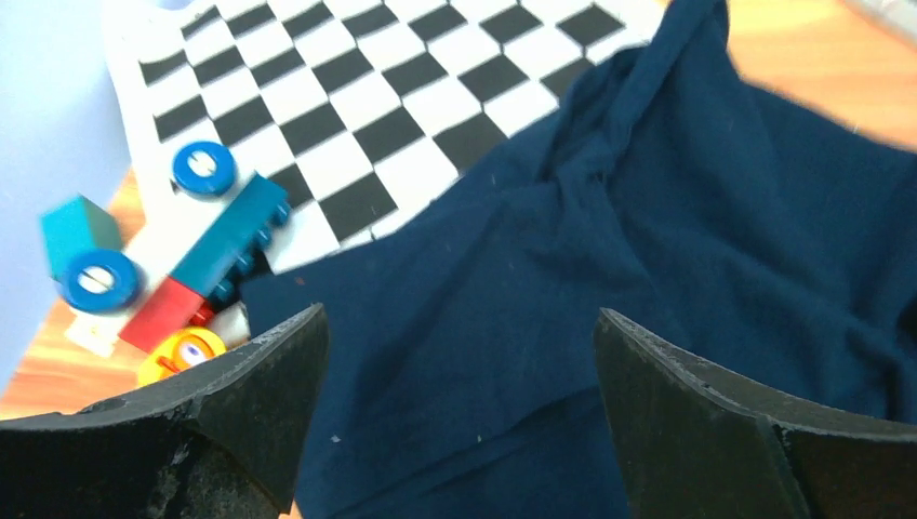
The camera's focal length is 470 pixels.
**Question:** Verify: TCP axis passes within 5 cm of the garment at [686, 205]. (yes/no)
**Answer:** No.

**Question:** Going 4 cm along the direction the fingers point: short of the garment at [686, 205] still? (yes/no)
**Answer:** Yes.

